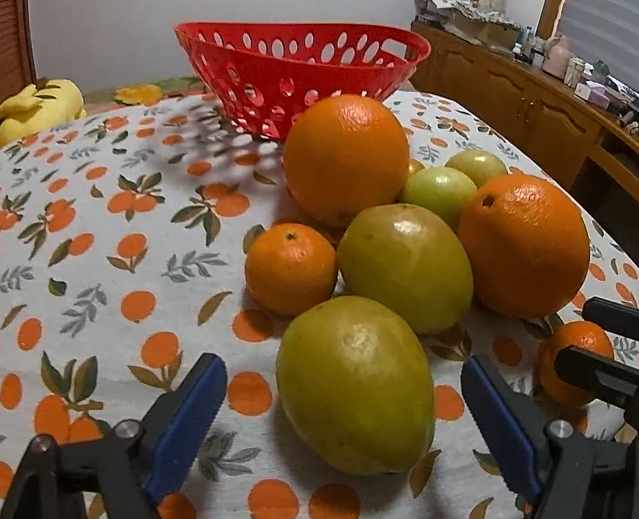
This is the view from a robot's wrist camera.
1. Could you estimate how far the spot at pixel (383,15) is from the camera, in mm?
1846 millimeters
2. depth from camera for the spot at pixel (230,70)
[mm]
217 millimeters
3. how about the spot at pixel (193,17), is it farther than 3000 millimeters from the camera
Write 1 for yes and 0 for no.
0
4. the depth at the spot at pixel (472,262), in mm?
159 millimeters
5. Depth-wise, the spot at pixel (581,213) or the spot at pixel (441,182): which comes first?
The spot at pixel (441,182)
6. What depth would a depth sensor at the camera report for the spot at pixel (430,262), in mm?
137 millimeters
